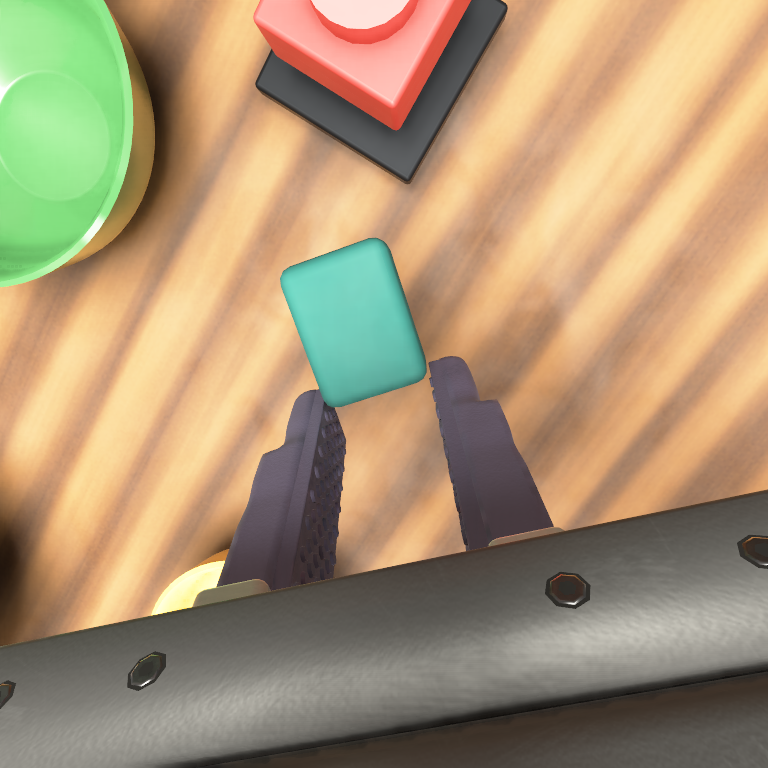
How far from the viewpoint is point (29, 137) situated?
22.5 cm

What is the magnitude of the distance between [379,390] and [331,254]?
0.037 m

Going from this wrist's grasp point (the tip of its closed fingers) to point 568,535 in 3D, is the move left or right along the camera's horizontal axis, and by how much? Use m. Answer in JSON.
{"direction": "right", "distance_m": 0.022}

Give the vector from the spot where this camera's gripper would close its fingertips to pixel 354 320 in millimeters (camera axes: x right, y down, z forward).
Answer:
(-8, -22, -22)

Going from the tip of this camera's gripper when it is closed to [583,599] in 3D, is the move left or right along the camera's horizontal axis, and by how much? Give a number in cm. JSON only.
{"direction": "right", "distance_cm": 2.1}

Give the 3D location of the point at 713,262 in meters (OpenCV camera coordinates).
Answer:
(0.144, -0.053, 0.221)

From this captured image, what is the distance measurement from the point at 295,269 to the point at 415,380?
42mm

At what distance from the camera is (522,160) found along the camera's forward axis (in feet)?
0.718

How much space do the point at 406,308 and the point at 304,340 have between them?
28 mm

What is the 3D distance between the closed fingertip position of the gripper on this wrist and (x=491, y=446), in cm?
5.5

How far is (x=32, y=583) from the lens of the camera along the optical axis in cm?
28.1

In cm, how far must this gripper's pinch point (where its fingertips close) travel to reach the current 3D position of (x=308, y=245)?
11.2

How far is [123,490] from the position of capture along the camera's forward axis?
0.265 m

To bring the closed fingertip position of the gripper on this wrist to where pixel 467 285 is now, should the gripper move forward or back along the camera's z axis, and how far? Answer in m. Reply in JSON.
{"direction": "forward", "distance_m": 0.078}

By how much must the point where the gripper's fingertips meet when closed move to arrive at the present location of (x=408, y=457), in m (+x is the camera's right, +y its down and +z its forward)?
(0.012, 0.031, 0.097)

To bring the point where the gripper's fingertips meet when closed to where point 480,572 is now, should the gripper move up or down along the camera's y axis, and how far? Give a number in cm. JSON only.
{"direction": "down", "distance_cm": 1.7}

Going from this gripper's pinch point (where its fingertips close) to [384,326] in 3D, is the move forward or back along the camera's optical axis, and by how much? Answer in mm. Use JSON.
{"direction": "back", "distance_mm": 22}

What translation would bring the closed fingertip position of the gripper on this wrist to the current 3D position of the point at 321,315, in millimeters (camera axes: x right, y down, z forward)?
(-17, -23, -22)

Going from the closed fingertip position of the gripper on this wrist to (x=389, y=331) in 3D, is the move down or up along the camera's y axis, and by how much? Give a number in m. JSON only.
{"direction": "up", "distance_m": 0.019}

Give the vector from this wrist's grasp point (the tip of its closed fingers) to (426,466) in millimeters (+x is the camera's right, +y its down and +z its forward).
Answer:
(21, 35, 97)
